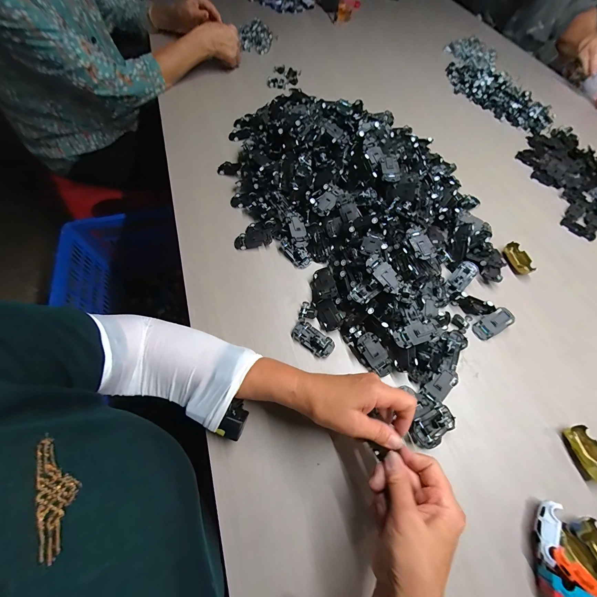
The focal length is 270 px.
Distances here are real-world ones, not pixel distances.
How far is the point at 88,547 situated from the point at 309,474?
227 mm

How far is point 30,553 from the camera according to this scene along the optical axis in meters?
0.142

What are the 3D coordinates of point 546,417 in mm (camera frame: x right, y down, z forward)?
(343, 165, 375)

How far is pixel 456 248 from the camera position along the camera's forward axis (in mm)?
477

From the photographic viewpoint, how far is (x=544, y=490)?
0.334 metres

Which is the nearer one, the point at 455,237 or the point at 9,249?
the point at 455,237

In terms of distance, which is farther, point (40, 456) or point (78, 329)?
point (78, 329)

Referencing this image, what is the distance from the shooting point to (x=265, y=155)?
56.7 cm

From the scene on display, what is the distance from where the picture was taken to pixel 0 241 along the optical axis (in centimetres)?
109.5

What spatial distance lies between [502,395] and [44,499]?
0.497 m

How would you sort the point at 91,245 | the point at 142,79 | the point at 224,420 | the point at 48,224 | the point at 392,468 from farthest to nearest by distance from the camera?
the point at 48,224
the point at 91,245
the point at 142,79
the point at 224,420
the point at 392,468

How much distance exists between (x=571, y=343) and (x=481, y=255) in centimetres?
19.0

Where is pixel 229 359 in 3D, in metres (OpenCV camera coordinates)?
(-0.081, 0.072, 0.322)

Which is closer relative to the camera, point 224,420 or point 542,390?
point 224,420

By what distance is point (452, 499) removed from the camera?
9.99 inches

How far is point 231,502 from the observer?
0.311 metres

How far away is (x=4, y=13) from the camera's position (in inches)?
22.40

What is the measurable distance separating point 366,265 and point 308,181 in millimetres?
220

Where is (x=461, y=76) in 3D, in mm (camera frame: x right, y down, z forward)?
(471, -641, 783)

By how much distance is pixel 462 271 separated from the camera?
45.7 centimetres

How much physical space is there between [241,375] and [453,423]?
0.917 feet

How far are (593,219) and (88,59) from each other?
48.99 inches

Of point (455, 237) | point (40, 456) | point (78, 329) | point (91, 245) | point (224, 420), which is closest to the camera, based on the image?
point (40, 456)
